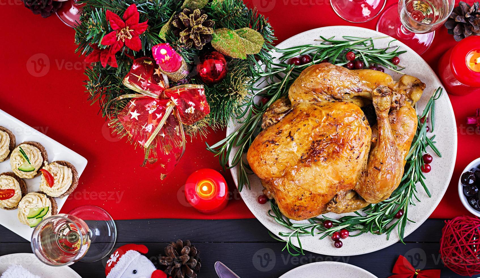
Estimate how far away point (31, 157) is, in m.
1.008
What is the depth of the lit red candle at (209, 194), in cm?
97.8
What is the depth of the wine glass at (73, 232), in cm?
97.2
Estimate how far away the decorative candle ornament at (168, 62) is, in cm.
85.6
